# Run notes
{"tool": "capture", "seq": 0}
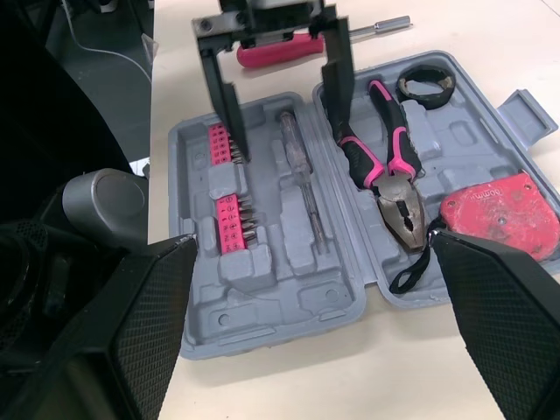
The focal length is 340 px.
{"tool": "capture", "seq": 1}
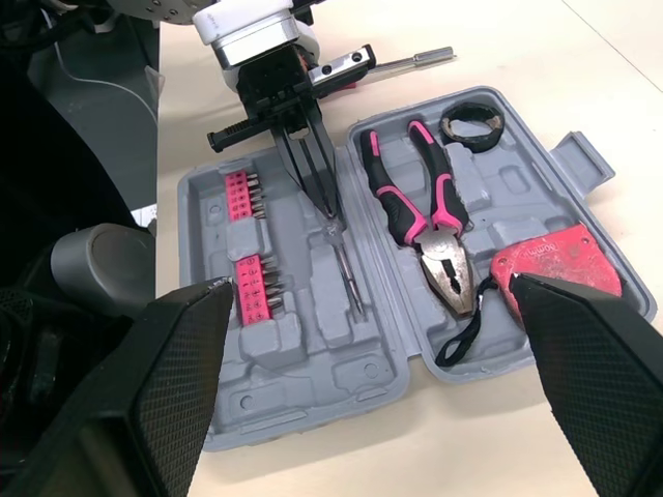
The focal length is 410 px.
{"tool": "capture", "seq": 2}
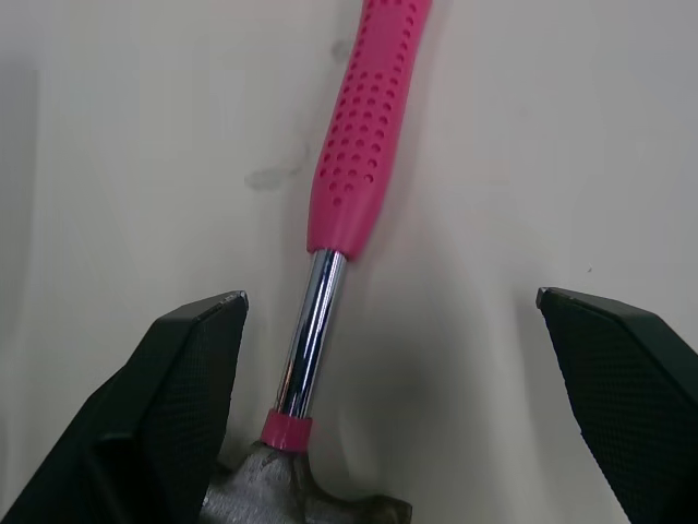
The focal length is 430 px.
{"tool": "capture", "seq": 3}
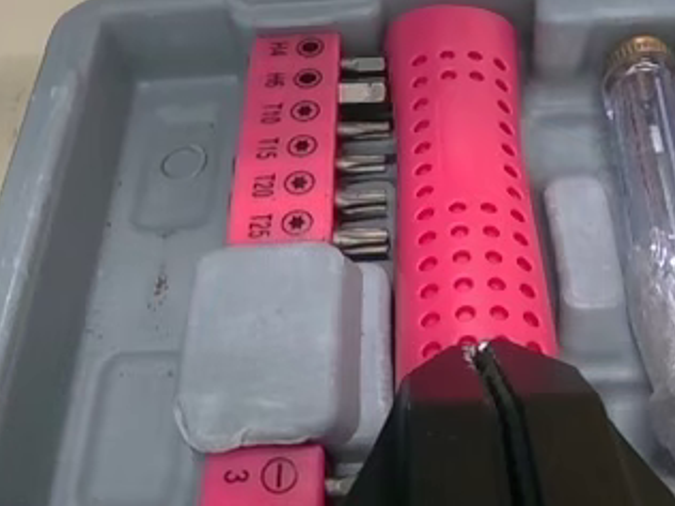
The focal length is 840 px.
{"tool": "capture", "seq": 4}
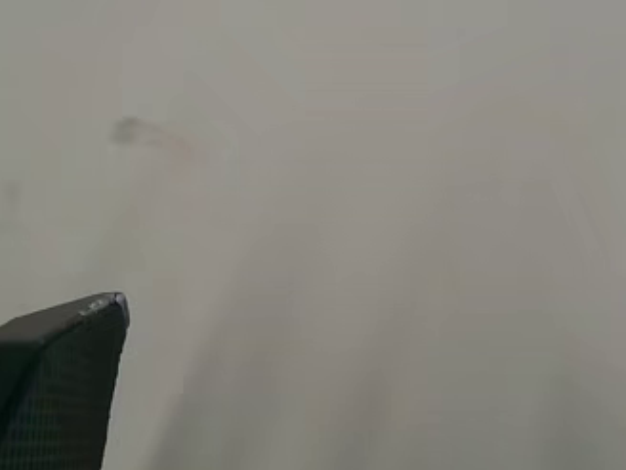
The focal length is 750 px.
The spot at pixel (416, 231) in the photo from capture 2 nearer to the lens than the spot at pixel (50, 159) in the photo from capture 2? Yes.
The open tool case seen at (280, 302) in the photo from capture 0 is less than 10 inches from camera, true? Yes.
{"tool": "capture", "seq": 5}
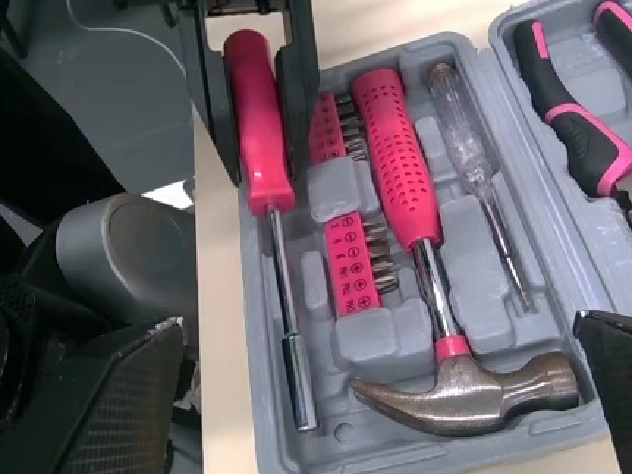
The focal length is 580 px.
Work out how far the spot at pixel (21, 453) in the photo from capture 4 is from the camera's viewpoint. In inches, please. Looks like 2.6 inches.
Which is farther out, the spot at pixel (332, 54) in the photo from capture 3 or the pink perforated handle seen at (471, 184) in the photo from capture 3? The spot at pixel (332, 54) in the photo from capture 3 is further away.
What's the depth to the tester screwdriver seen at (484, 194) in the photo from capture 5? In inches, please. Close to 9.0 inches.
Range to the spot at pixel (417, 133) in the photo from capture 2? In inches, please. Close to 5.1 inches.
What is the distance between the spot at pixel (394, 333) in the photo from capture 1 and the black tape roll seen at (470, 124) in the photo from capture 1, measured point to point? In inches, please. I'd say 6.7 inches.
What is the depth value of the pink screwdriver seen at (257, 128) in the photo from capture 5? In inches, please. Somewhere near 9.1 inches.
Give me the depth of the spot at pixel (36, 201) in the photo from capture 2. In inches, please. Its depth is about 5.7 inches.
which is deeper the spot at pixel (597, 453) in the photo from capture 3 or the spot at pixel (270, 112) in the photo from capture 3 Probably the spot at pixel (270, 112) in the photo from capture 3.
